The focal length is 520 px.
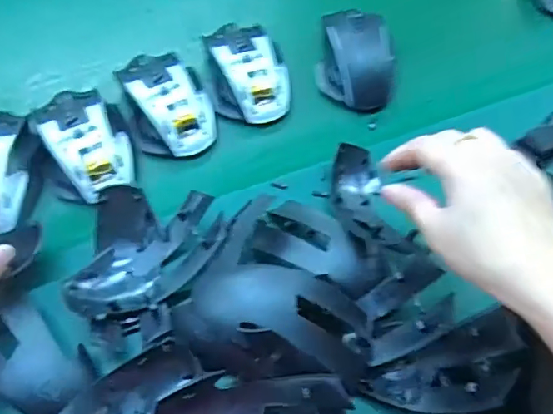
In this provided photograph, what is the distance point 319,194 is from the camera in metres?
0.423

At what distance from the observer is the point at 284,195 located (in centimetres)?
42.3

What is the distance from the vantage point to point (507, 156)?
0.309m

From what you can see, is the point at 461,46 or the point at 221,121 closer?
the point at 221,121

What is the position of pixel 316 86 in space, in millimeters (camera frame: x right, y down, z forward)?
(37, -113, 493)

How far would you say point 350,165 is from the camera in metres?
0.422

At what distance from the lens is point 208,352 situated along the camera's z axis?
1.118 feet

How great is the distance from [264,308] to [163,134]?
19.3 cm

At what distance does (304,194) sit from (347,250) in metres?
0.071

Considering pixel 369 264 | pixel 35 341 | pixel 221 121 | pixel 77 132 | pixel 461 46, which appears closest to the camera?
pixel 35 341

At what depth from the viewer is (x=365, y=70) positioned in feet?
1.542

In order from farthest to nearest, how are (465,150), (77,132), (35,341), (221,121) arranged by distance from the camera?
(221,121)
(77,132)
(35,341)
(465,150)

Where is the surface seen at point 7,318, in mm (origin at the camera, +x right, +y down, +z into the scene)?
(-175, 73, 342)

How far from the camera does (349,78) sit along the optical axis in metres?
0.470

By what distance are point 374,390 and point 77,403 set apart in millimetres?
191

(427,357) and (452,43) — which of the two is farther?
(452,43)

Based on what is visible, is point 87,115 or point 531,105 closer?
point 87,115

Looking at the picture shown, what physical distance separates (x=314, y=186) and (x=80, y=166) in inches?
7.41

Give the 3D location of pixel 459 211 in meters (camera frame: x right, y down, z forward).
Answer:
(0.099, 0.002, 0.283)

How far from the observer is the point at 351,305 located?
0.358m

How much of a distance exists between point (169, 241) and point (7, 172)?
14.1 cm

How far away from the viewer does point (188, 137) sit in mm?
448

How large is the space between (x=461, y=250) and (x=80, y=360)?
0.250 metres
